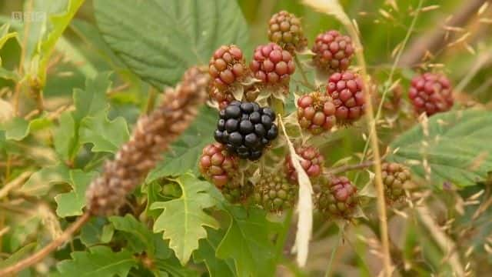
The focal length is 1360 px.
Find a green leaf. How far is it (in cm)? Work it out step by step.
Location: (185, 217)
Endpoints: (177, 258), (194, 177)
Apparent span = sqrt((194 - 177)**2 + (258 - 177)**2) = 83 px
Physical span ~ 2.5 cm
Distance from the camera = focal length * physical span / apparent span = 1360 * 2.5 / 83 = 41.0 cm
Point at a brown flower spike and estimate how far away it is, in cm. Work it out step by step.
Location: (147, 144)
Endpoints: (91, 213), (206, 73)
Apparent span = sqrt((206 - 91)**2 + (213 - 73)**2) = 181 px
Physical span ~ 4.6 cm
Distance from the camera = focal length * physical span / apparent span = 1360 * 4.6 / 181 = 34.6 cm
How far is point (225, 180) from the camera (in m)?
0.403
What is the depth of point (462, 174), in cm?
44.3
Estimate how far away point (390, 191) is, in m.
0.420
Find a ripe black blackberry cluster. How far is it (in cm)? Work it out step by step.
Location: (246, 128)
Endpoints: (217, 126), (277, 131)
Apparent span = sqrt((277 - 217)**2 + (131 - 126)**2) = 60 px
Physical span ~ 1.8 cm
Distance from the camera = focal length * physical span / apparent span = 1360 * 1.8 / 60 = 40.8 cm
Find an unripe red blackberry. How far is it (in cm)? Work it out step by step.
Location: (347, 96)
Endpoints: (342, 72), (352, 121)
Apparent span = sqrt((352 - 342)**2 + (121 - 72)**2) = 50 px
Physical span ~ 1.5 cm
Distance from the camera = focal length * physical span / apparent span = 1360 * 1.5 / 50 = 40.8 cm
